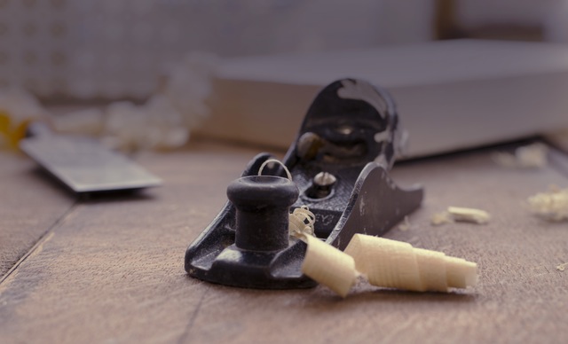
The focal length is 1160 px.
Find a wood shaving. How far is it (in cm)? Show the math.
Pixel: (385, 266)
Edges: (305, 259), (476, 273)
Span in the image = sqrt((476 - 305)^2 + (273 - 259)^2) = 172 px
Actual span: about 6.3 cm
Depth = focal length * actual span / span in the image = 1160 * 6.3 / 172 = 42.5 cm
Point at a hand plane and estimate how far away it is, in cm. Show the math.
Pixel: (316, 183)
Edges: (209, 281), (396, 116)
Span in the image = sqrt((396 - 209)^2 + (281 - 116)^2) = 249 px
Actual span: about 10.3 cm
Depth = focal length * actual span / span in the image = 1160 * 10.3 / 249 = 48.0 cm
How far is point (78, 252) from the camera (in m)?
0.47
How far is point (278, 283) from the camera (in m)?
0.43
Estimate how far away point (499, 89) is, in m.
0.70
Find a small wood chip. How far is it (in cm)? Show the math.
Pixel: (524, 157)
Edges: (493, 160), (547, 154)
Span in the image = sqrt((547 - 493)^2 + (160 - 154)^2) = 54 px
Actual span: about 3.2 cm
Depth = focal length * actual span / span in the image = 1160 * 3.2 / 54 = 68.7 cm
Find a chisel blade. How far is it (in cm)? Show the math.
Pixel: (87, 163)
Edges: (19, 144), (160, 184)
Span in the image = sqrt((160 - 19)^2 + (184 - 144)^2) = 147 px
Actual span: about 7.8 cm
Depth = focal length * actual span / span in the image = 1160 * 7.8 / 147 = 61.6 cm
